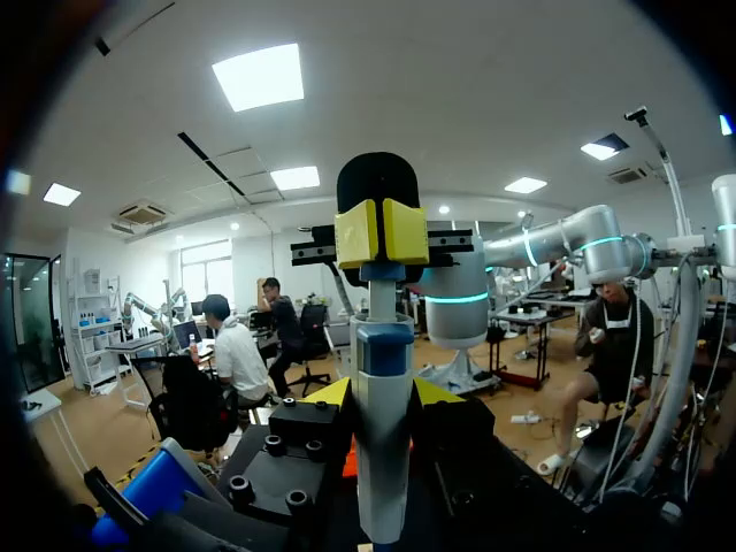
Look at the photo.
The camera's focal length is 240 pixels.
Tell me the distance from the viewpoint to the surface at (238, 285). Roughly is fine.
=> 473 cm
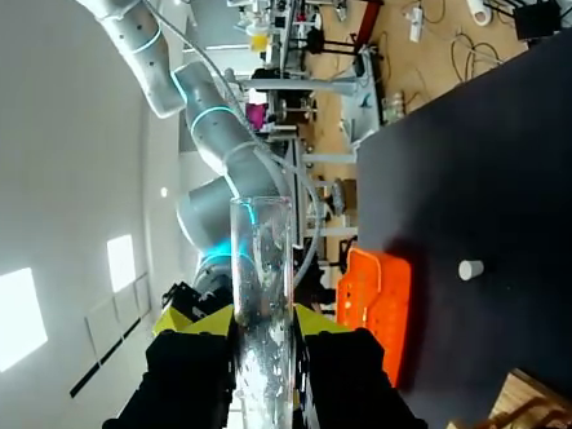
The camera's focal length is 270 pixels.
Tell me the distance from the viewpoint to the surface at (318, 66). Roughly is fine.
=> 378 cm
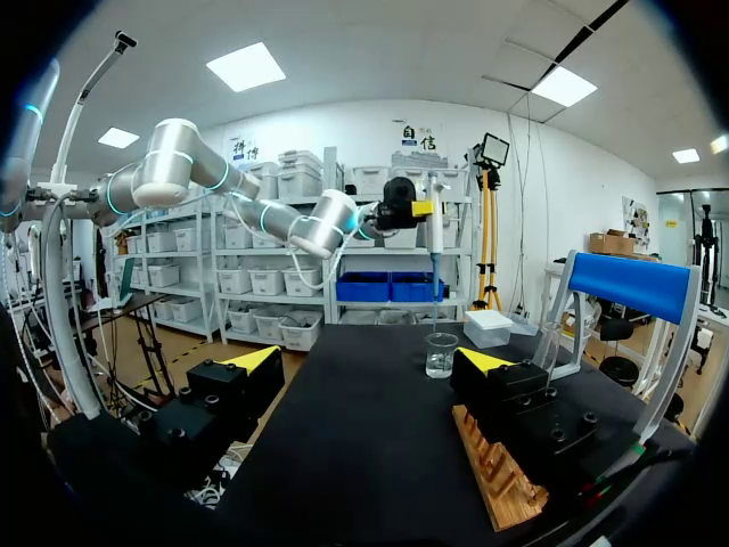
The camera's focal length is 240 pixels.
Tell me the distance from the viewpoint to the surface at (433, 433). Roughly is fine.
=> 29 cm
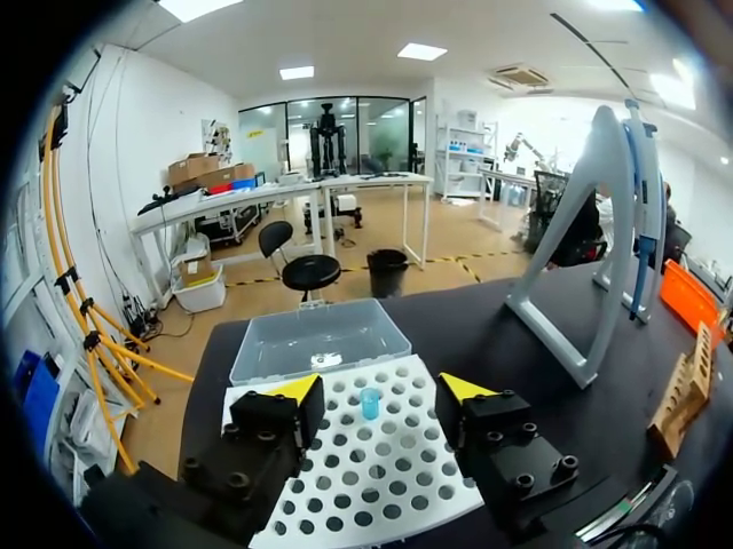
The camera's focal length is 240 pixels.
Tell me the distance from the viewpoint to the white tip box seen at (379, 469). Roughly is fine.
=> 9 cm
